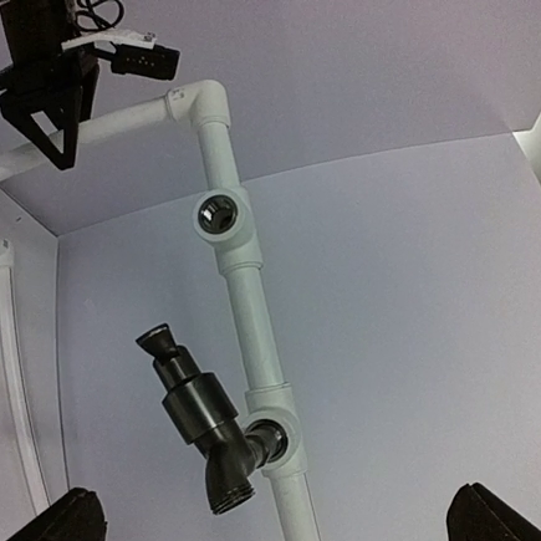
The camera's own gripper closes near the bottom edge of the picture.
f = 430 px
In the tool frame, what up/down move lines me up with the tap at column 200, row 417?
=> Move 4 cm down.
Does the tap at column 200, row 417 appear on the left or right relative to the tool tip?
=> Hmm, left.
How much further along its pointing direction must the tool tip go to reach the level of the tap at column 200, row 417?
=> About 8 cm along the axis.
